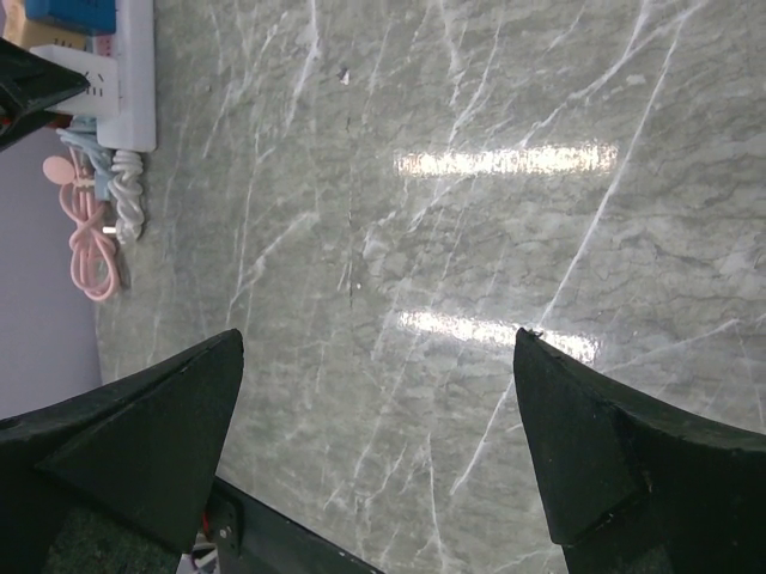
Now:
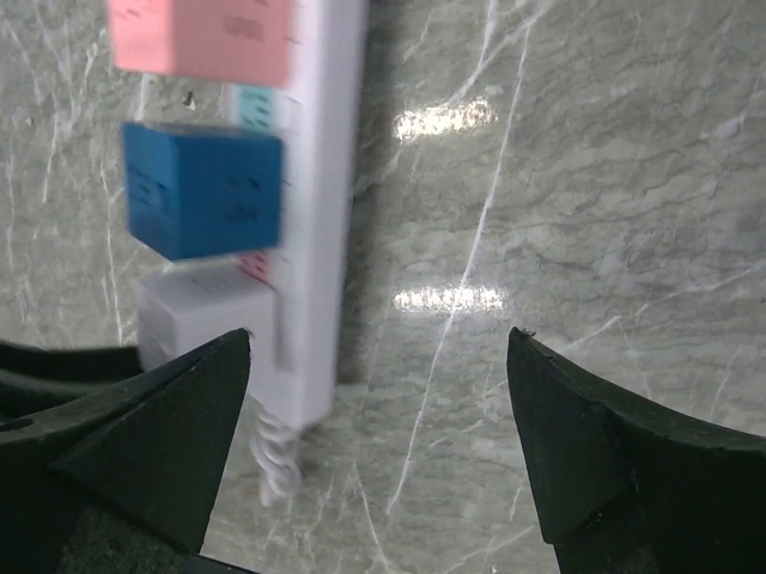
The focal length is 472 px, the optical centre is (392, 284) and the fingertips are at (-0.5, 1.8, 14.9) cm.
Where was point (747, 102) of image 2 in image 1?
out of view
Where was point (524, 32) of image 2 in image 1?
[677, 25]
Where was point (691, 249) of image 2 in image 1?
out of view
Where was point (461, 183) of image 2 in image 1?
[587, 168]
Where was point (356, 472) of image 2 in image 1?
[428, 446]
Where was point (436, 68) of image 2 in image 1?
[580, 57]
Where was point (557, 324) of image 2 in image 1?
[665, 320]
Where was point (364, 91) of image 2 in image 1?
[505, 75]
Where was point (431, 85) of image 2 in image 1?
[573, 72]
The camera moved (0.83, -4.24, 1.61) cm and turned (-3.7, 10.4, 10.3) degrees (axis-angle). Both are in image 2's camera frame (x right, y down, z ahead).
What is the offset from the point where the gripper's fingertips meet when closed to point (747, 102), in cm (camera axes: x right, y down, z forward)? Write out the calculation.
Same point in image 1: out of view, so can't triangulate
Depth by eye ~ 20.0 cm
Right of the camera ~ 15.3 cm
Down from the camera ~ -7.8 cm
Offset = (right, down, depth) - fingertips = (15.3, -7.8, 20.0) - (-0.5, 1.8, 14.9) = (15.8, -9.6, 5.1) cm
Is that point where the fingertips would close? no
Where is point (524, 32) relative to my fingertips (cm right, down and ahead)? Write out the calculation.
Same point in image 1: (677, 25)
Lens distortion: small
With the camera's turn undone = (677, 25) rotated by (3.7, -10.4, -10.3) degrees = (530, -32)
Parallax in y = -32 - 32 = -64 px
Pixels from centre = -32 - 284 = -316 px
Depth = (focal length * move down - pixels from centre * move ahead) / parallax = (472 * (-4.24) - (-316) * 1.61) / (-64) = (-2001.28 - (-508.76)) / (-64) = -1492.52 / (-64) = 23.3 cm
Right of the camera ~ 6.6 cm
Down from the camera ~ -12.6 cm
Offset = (right, down, depth) - fingertips = (6.6, -12.6, 23.3) - (-0.5, 1.8, 14.9) = (7.1, -14.4, 8.4) cm
Is that point where the fingertips would close? no
